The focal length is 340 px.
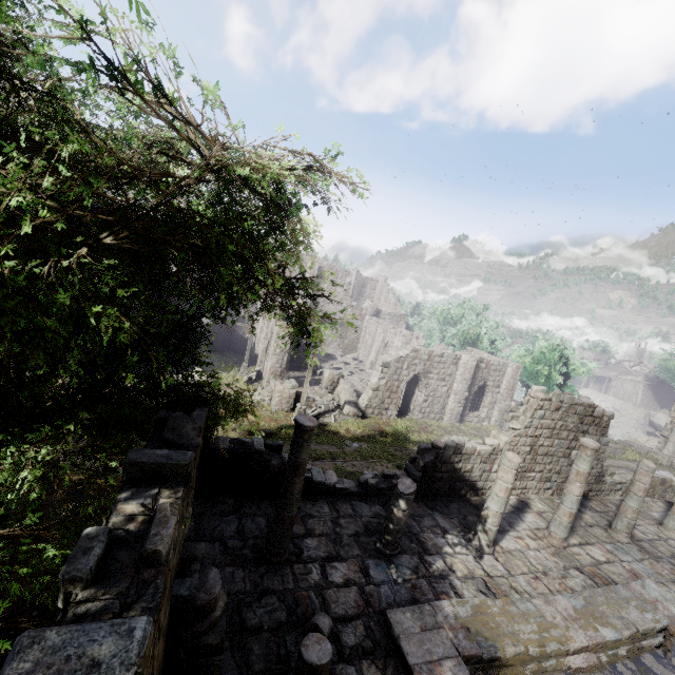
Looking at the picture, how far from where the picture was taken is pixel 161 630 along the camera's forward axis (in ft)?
11.8

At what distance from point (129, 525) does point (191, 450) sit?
5.31ft

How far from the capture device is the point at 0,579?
29.5 ft

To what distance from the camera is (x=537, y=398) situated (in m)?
14.3

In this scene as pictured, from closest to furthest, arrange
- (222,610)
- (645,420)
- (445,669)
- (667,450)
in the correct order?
1. (222,610)
2. (445,669)
3. (667,450)
4. (645,420)

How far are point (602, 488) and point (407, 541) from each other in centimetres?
1247

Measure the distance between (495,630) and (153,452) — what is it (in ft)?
29.3

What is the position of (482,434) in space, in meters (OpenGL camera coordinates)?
(11.70, -7.78, -27.22)

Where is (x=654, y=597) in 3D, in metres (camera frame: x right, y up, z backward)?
(9.62, -7.89, -10.24)

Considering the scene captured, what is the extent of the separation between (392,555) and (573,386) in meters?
31.5

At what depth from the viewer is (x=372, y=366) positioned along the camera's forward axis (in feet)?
136

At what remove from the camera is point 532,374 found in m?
34.0

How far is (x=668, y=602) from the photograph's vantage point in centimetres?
1009

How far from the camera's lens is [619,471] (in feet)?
57.6

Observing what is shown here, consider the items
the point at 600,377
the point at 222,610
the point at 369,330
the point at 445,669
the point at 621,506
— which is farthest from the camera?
the point at 600,377

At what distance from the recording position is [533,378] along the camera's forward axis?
3400 cm

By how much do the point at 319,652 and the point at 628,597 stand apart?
10.2 meters

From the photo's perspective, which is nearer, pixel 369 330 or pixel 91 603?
pixel 91 603

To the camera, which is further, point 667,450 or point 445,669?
point 667,450

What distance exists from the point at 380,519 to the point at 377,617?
354 centimetres

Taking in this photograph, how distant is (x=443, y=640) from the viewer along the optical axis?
751 cm

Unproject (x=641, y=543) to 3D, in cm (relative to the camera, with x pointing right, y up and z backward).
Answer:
(1219, -826, -1352)

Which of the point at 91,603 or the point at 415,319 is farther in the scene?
the point at 415,319
